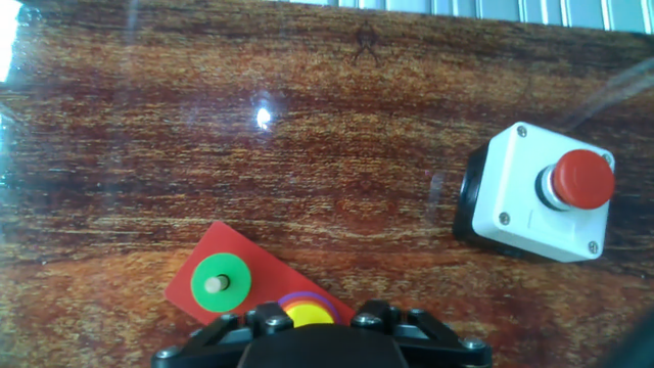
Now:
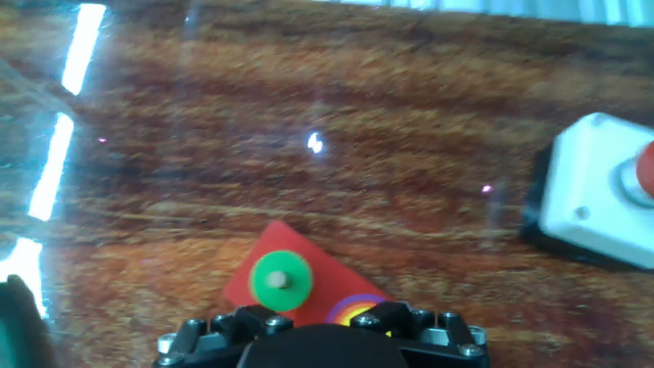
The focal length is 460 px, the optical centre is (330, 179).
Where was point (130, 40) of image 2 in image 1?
[66, 45]
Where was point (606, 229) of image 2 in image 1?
[526, 235]
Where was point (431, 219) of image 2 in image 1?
[373, 221]
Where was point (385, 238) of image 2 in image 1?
[330, 242]
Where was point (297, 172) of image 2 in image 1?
[244, 180]
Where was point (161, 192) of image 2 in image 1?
[105, 206]
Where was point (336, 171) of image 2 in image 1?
[282, 178]
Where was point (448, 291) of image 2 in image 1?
[387, 289]
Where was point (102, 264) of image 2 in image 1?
[46, 282]
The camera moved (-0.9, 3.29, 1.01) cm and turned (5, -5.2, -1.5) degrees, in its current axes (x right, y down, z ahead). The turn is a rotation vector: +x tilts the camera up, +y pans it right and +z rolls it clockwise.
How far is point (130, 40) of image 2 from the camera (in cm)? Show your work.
In image 1: (66, 45)
Lens distortion: small
Corrected for the turn = (66, 45) rotated by (-5, 5.2, 1.5) degrees = (126, 87)
Disparity in y = 87 - 40 = 47 px
Pixels from centre = 87 - 179 = -92 px
Depth = (focal length · move down - pixels from centre · move ahead) / disparity = (460 · 3.29 - (-92) · 1.01) / 47 = (1513.4 - (-92.92)) / 47 = 1606.32 / 47 = 34.2 cm
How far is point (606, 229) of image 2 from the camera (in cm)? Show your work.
In image 1: (526, 235)
Lens distortion: small
Corrected for the turn = (526, 235) rotated by (-5, 5.2, 1.5) degrees = (579, 286)
Disparity in y = 286 - 229 = 57 px
Pixels from centre = 286 - 179 = 107 px
Depth = (focal length · move down - pixels from centre · move ahead) / disparity = (460 · 3.29 - 107 · 1.01) / 57 = (1513.4 - 108.07) / 57 = 1405.33 / 57 = 24.7 cm
